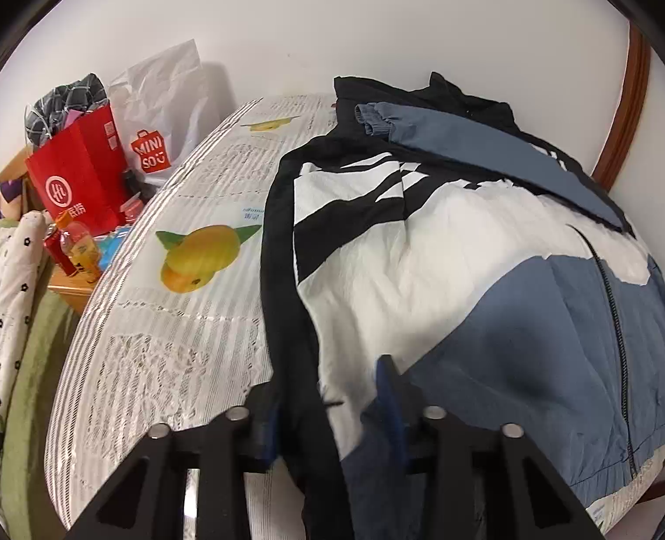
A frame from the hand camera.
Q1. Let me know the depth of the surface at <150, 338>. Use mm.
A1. Around 126mm.

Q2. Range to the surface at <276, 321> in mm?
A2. Depth: 108mm.

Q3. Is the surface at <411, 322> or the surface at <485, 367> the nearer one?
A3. The nearer one is the surface at <485, 367>.

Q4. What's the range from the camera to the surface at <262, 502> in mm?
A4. Its depth is about 79mm.

